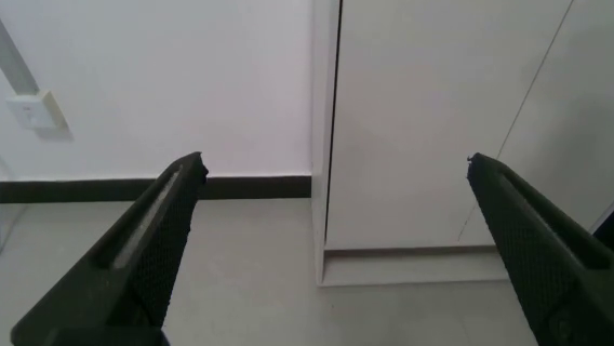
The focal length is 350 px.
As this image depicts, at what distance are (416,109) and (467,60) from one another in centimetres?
7.0

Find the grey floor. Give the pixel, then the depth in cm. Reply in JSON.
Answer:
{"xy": [236, 292], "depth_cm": 61.7}

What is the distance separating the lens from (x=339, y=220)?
504 mm

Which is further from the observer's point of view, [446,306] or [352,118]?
[446,306]

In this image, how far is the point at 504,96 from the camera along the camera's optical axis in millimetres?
383

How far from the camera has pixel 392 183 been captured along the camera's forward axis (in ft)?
1.52

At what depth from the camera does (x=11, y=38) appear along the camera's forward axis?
54.3 cm

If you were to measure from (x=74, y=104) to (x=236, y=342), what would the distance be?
0.50m

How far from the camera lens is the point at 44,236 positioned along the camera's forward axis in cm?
68.8

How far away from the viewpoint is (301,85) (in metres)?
0.61

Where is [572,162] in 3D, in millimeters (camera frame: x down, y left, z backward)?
(-13, -346, -450)

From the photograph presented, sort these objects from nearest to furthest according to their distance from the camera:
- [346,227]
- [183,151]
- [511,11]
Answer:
[511,11], [346,227], [183,151]

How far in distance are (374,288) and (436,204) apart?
223mm

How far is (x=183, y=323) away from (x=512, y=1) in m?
0.62

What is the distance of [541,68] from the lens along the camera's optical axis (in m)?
0.36

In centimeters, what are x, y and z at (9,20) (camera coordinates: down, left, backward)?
(-23.1, 45.0, -52.7)

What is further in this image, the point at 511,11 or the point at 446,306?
the point at 446,306

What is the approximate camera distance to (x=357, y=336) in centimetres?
57.0
